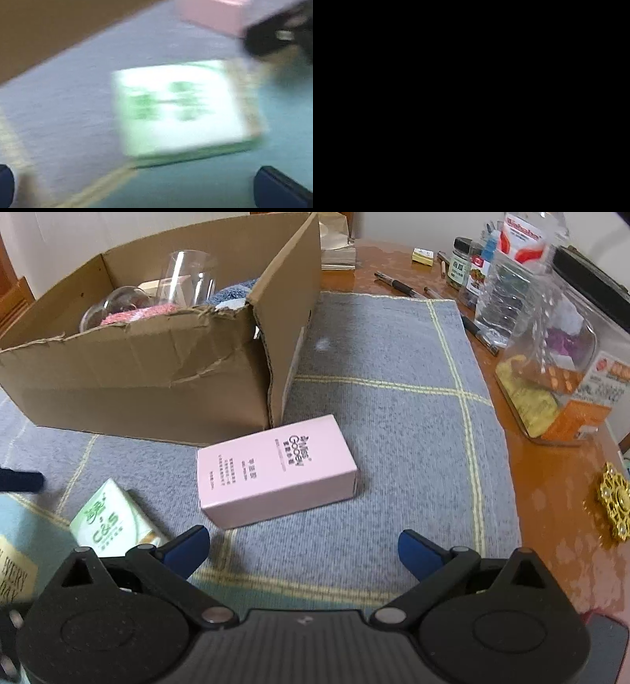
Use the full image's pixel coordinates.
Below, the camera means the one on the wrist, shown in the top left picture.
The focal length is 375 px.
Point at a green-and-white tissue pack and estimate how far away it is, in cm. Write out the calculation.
Location: (184, 107)
Opposite edges: (179, 63), (193, 159)
Span in the image = √((193 − 179)² + (159 − 63)²) = 97 px
Physical span ≈ 4.7 cm
Depth = focal length × physical span ÷ span in the image = 375 × 4.7 ÷ 97 = 18.2 cm
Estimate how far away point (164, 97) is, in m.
0.17
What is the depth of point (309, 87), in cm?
20.0
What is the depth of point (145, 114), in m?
0.17
